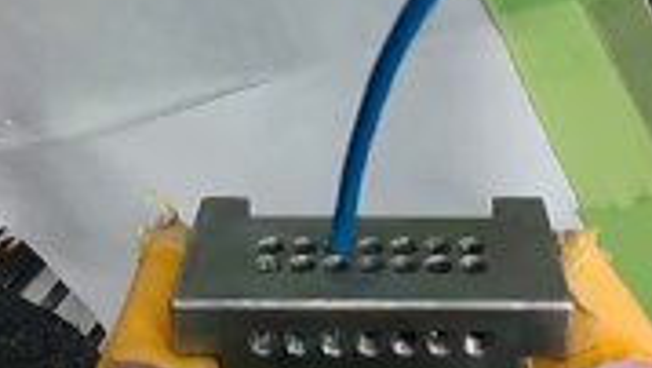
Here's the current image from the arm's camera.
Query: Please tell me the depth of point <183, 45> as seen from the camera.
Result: 33.9 centimeters
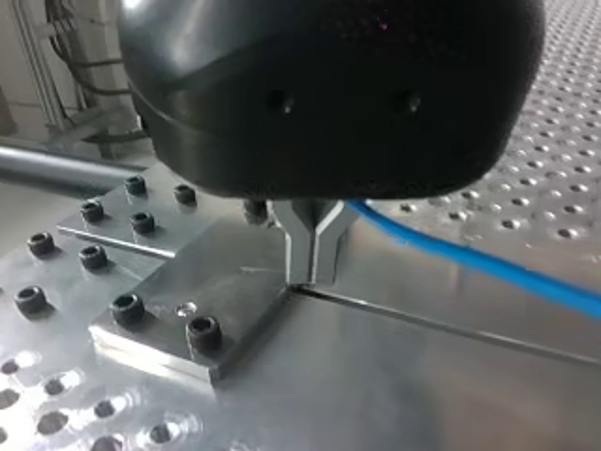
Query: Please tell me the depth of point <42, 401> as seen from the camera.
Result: 15.6 centimeters
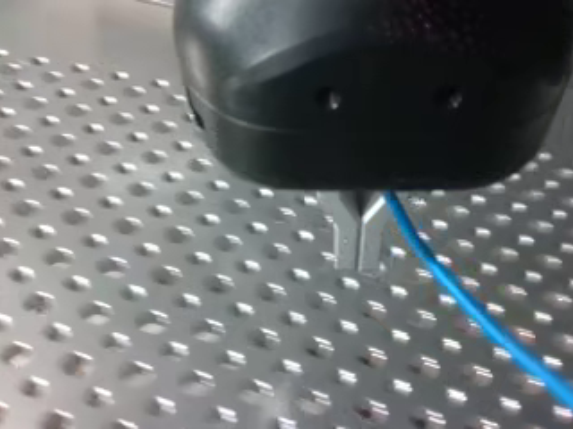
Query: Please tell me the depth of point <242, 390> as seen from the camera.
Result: 18.7 centimeters
